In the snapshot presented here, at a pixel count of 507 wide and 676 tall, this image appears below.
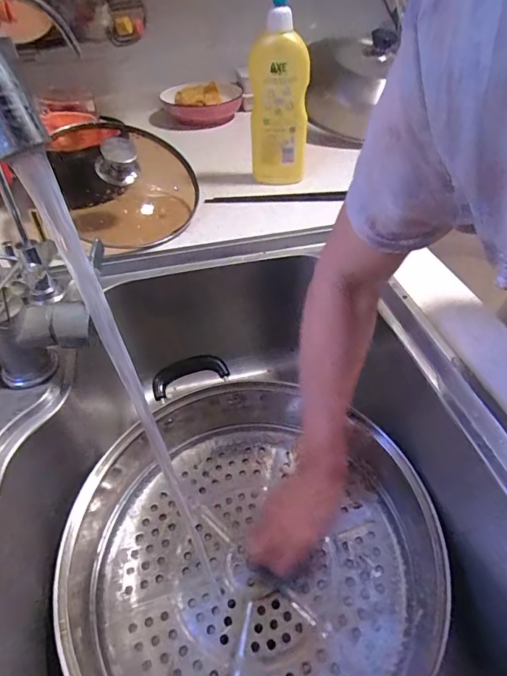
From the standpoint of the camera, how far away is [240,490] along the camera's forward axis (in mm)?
539

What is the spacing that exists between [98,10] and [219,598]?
94.9 cm

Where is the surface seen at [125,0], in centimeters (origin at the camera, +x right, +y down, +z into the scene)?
(-24.0, -63.5, 77.1)

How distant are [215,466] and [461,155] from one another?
0.46 meters

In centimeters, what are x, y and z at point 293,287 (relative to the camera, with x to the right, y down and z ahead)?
(5.8, -7.3, 60.3)

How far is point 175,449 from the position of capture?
570mm

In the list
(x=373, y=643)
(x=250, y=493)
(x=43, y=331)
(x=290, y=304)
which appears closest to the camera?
(x=43, y=331)

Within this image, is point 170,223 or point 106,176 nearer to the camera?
point 106,176

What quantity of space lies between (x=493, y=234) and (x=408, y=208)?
0.06 metres

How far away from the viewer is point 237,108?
36.88 inches

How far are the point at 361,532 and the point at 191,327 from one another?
350 mm

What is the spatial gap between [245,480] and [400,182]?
1.358 feet

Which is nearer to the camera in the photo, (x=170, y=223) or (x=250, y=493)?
(x=250, y=493)

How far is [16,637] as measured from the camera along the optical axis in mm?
427

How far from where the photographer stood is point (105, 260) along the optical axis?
21.08 inches

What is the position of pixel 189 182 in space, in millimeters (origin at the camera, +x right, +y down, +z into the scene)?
(-107, -260, 693)

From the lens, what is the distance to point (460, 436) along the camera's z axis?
0.50 metres

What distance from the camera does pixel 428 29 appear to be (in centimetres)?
19.5

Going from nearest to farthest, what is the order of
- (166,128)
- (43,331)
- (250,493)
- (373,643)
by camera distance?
(43,331)
(373,643)
(250,493)
(166,128)

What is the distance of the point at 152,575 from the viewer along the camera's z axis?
478 mm

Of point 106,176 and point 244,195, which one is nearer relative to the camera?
point 106,176

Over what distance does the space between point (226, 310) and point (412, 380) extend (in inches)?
10.73

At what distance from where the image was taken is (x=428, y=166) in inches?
9.85
